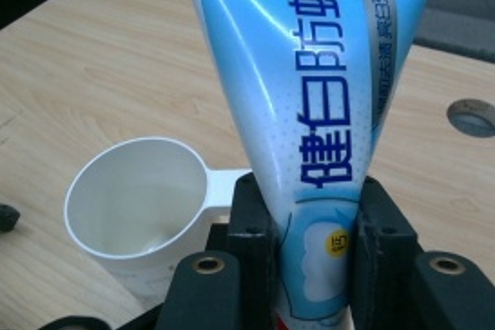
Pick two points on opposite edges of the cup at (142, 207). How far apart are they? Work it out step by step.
Actual size ≈ 7.5 cm
Edge pixels: (99, 262), (191, 147)
Size in the image = √((191 - 99)² + (262 - 147)²) = 147 px
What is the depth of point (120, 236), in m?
0.248
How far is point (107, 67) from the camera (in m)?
0.426
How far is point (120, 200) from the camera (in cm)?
23.9
